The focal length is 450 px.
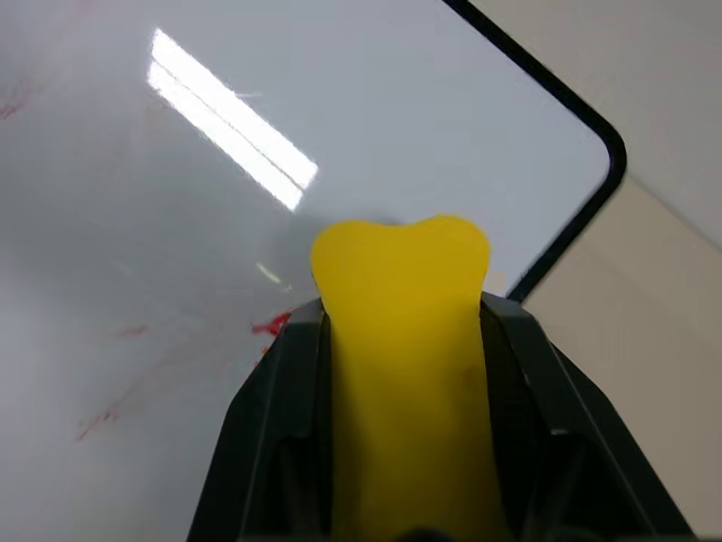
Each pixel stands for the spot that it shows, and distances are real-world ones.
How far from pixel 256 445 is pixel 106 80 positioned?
0.357 feet

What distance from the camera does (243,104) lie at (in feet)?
0.392

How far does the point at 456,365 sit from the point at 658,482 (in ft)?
0.112

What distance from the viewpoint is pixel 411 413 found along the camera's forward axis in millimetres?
79

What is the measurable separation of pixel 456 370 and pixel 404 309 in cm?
1.5

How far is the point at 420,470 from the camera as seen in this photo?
7.5 cm

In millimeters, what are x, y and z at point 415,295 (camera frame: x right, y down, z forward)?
(12, 5, 88)

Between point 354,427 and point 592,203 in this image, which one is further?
point 592,203

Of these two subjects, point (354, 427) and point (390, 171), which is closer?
point (354, 427)

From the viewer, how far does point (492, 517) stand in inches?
2.90

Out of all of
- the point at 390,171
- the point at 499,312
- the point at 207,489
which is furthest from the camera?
the point at 390,171

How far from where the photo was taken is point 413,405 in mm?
79

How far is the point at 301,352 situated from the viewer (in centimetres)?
7.5

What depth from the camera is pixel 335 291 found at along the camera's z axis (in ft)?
0.290

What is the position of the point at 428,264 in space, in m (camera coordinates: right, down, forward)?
(0.015, -0.001, 0.091)

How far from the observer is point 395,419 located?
0.257 feet

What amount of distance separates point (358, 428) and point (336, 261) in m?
0.033
